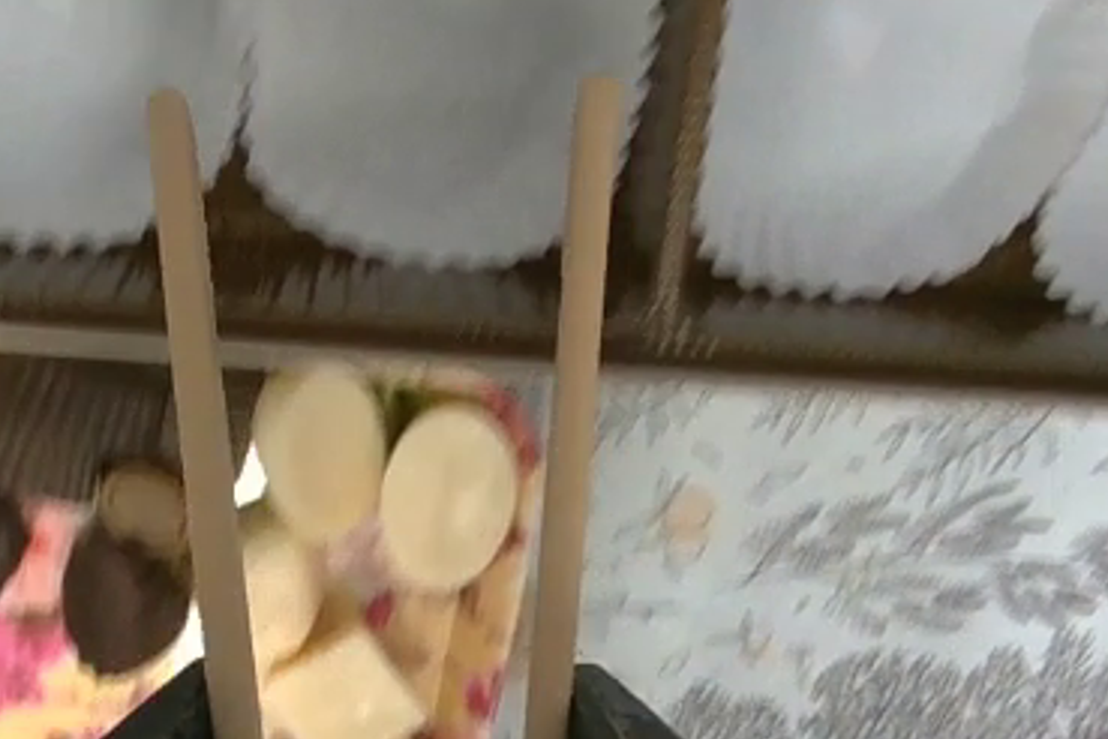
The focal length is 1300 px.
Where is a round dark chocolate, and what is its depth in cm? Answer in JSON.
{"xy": [121, 584], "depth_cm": 26.1}
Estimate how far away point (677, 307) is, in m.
0.22
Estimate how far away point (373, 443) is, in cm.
25.7
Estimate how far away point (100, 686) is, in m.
0.29
